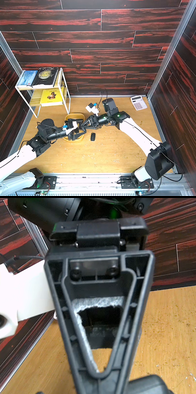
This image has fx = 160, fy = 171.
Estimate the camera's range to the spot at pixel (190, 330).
458 mm.
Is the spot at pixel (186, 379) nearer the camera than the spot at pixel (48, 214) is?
No.
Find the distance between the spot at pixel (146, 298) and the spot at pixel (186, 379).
364 mm.
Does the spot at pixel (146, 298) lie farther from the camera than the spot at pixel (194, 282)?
No.
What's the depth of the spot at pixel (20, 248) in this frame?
709 mm.
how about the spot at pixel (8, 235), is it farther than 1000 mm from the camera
No.
